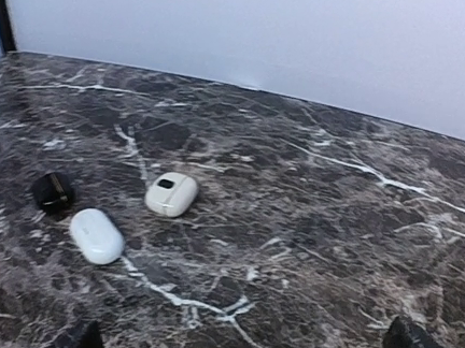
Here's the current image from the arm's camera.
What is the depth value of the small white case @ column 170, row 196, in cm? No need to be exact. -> Approximately 36cm
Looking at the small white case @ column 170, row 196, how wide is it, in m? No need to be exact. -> Approximately 0.04m
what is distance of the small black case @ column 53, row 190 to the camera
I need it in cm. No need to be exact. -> Approximately 36cm
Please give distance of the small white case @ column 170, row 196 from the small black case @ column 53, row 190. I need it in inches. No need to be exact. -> Approximately 5in
